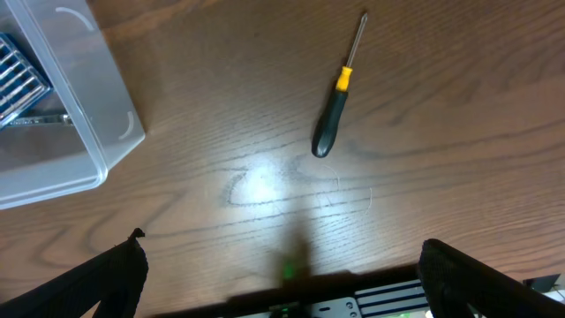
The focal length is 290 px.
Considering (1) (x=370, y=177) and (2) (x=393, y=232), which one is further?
(2) (x=393, y=232)

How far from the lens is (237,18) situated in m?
0.282

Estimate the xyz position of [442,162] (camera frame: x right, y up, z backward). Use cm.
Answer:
(18.4, -0.5, -32.3)

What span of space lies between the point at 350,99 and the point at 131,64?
0.240 m

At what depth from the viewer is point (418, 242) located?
36.9cm

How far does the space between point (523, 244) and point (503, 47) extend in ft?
0.814

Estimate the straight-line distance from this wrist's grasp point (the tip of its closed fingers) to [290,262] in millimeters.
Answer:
326

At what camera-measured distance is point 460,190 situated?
33.5 centimetres

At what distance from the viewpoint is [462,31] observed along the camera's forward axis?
0.883 ft

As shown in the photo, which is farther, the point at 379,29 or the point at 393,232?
the point at 393,232

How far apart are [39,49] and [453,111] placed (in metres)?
0.377

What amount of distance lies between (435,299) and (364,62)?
249 mm

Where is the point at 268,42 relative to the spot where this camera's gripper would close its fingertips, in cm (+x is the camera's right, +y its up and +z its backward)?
(-1.1, 15.0, -19.3)

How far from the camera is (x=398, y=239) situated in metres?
0.370

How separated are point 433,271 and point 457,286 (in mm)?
11

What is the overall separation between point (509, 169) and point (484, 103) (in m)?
0.087

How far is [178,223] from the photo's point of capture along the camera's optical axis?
38.9cm

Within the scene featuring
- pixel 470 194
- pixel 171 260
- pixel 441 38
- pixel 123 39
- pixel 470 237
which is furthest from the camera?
pixel 171 260

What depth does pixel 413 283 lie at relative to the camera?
37.7cm

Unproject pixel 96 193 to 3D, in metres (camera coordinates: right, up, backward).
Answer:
(-0.246, -0.049, -0.381)

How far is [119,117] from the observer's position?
29.5 cm

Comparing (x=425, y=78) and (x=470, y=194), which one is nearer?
(x=425, y=78)

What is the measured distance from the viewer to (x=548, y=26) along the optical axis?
0.262 metres

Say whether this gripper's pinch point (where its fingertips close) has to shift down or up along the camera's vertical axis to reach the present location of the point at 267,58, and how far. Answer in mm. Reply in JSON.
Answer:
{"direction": "up", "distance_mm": 136}

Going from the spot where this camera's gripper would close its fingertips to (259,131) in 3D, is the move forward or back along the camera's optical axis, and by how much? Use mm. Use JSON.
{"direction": "forward", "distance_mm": 232}

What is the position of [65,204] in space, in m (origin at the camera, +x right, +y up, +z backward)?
(-0.297, -0.065, -0.393)

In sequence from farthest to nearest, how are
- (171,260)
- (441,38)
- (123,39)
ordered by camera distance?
(171,260), (123,39), (441,38)
